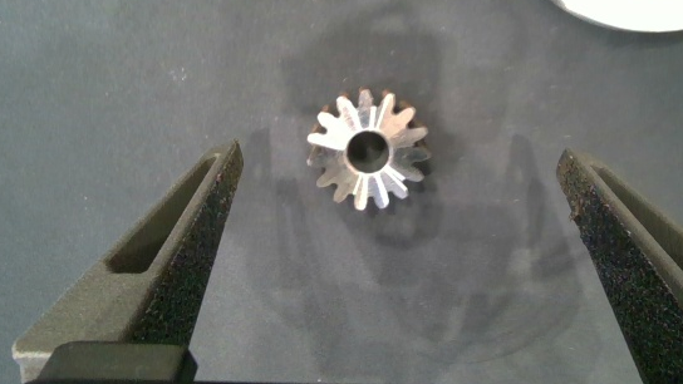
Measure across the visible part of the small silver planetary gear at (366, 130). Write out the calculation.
Real size ≈ 4.0 cm
Edge pixels: (362, 89), (373, 200)
Apparent size = √((373 - 362)² + (200 - 89)²) = 112 px
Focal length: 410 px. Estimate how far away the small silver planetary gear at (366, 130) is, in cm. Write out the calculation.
Depth = focal length × real size / apparent size = 410 × 4.0 / 112 = 14.6 cm
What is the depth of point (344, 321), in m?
0.189
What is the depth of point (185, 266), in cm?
8.5
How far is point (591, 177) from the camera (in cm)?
10.5
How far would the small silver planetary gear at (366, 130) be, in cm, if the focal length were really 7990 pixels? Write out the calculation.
Depth = focal length × real size / apparent size = 7990 × 4.0 / 112 = 285.4 cm
